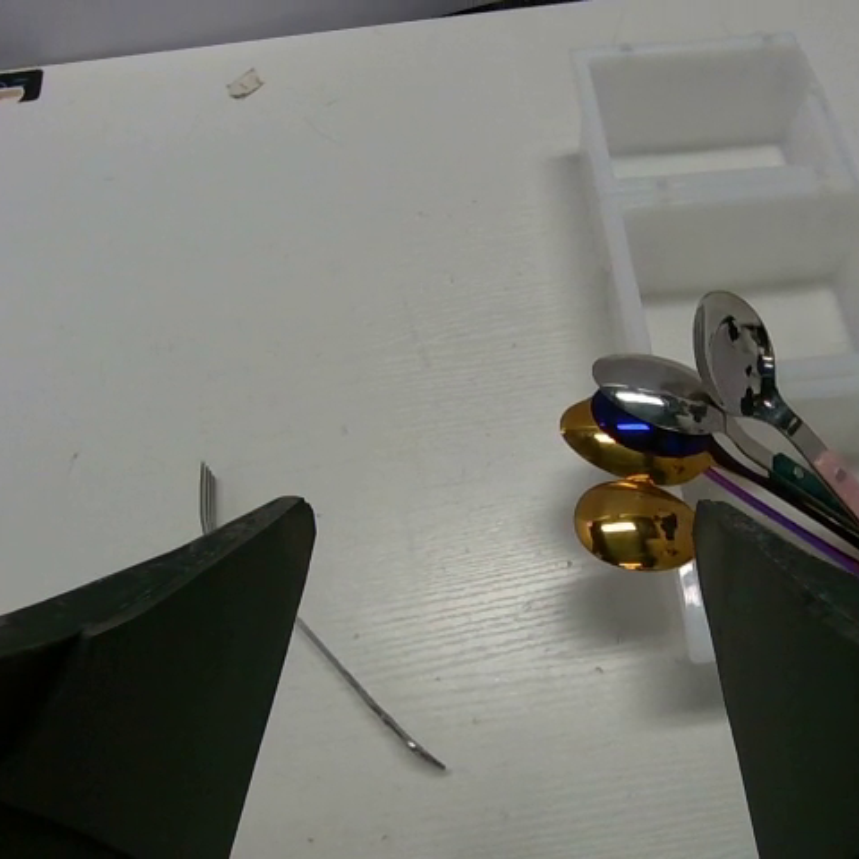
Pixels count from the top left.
**Question:** Between the silver fork seen at (206, 496) and the pink handle seen at (831, 466), which sits closer to the tool tip?
**Answer:** The pink handle

**Question:** can u tell if the gold spoon seen at (632, 523) is left or right of gripper
**Answer:** Right

**Question:** Tool tip moves 14 centimetres along its heading. Still short of the gold spoon seen at (632, 523) afterwards? (yes/no)
**Answer:** No

